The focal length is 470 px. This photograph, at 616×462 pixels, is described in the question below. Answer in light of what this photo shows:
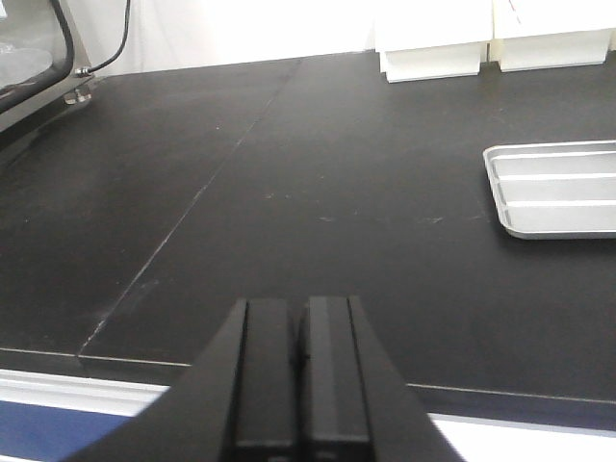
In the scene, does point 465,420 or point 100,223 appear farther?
point 100,223

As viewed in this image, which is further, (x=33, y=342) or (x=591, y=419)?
(x=33, y=342)

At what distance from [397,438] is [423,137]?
50.1 centimetres

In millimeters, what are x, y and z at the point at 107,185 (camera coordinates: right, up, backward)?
(-227, 30, -570)

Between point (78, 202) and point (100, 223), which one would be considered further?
point (78, 202)

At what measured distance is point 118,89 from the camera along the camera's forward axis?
942 millimetres

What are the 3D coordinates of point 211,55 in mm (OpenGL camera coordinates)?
(-173, 314, -963)

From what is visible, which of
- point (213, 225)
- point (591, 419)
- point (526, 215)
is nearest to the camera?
point (591, 419)

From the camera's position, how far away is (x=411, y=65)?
27.54 inches

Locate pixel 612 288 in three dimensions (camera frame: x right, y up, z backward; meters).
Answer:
(0.200, -0.049, -0.304)

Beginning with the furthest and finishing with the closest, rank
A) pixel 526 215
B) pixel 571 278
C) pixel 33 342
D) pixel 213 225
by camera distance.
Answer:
pixel 213 225 > pixel 526 215 > pixel 33 342 > pixel 571 278

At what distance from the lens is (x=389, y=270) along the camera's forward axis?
1.162 feet

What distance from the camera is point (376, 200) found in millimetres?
439

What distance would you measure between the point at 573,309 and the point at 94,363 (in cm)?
31.9

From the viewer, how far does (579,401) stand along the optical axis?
24.9cm

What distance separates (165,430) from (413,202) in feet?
1.255

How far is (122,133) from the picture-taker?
2.365 feet

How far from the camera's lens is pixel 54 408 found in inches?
15.39

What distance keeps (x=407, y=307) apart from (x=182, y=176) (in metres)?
0.332

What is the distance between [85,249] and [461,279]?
0.338 m

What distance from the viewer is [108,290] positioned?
394 mm

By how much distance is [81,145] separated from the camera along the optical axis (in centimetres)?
70.5

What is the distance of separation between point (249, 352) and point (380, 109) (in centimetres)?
57.4
